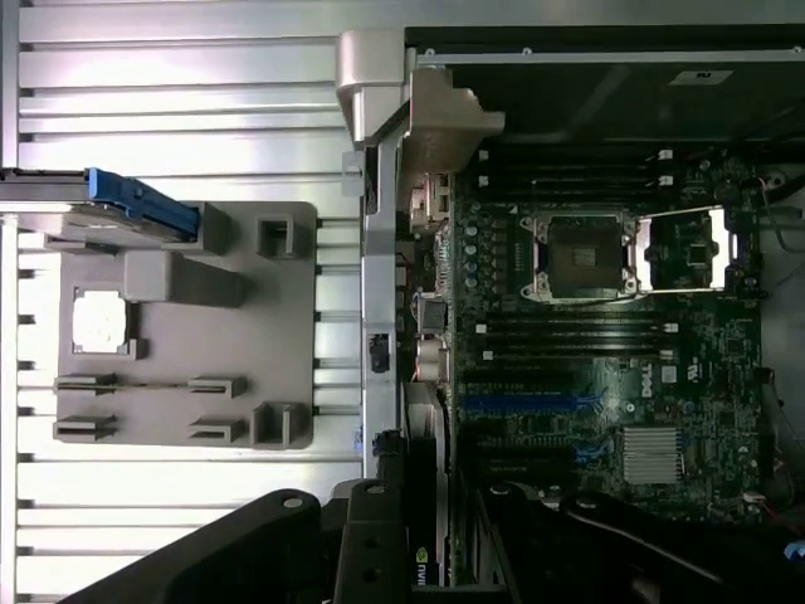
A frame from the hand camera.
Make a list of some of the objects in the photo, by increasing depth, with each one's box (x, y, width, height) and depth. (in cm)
1. silver heatsink: [623, 427, 59, 57], 38.9 cm
2. green computer motherboard: [441, 145, 324, 377], 39.6 cm
3. open computer chassis: [338, 28, 466, 534], 39.7 cm

